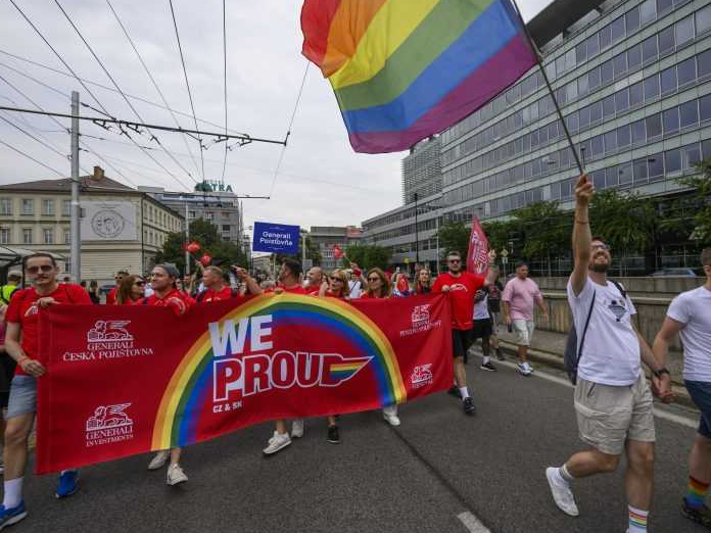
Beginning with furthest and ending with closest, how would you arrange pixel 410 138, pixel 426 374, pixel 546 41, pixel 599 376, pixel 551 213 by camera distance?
1. pixel 546 41
2. pixel 551 213
3. pixel 426 374
4. pixel 410 138
5. pixel 599 376

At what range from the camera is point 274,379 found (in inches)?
164

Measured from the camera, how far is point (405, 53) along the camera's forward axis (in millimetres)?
3647

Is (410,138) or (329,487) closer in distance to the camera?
(329,487)

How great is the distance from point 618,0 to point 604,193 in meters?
20.9

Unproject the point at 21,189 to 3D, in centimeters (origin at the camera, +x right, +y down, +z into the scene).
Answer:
(-4356, -1014, 5500)

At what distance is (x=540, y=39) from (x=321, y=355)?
2000 inches

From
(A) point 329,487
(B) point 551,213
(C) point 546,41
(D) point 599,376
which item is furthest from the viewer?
(C) point 546,41

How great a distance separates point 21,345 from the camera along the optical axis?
338 centimetres

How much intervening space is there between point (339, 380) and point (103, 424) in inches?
85.4

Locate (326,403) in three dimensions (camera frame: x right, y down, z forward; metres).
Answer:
(-0.30, 1.50, 4.34)

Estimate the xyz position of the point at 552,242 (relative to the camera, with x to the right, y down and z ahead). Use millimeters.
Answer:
(16917, -2041, 32551)

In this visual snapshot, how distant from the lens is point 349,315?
15.1 ft

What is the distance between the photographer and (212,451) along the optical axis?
4.07 m

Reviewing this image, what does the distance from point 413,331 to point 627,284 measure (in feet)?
71.7

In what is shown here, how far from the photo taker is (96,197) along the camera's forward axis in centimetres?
4913

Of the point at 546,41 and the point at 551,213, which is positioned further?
the point at 546,41

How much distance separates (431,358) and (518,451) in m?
1.62

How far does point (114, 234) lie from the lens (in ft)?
63.7

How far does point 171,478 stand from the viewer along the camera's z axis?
3.40 metres

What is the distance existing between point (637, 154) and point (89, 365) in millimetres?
40060

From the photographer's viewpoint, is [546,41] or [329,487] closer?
[329,487]

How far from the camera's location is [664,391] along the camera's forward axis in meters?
2.37
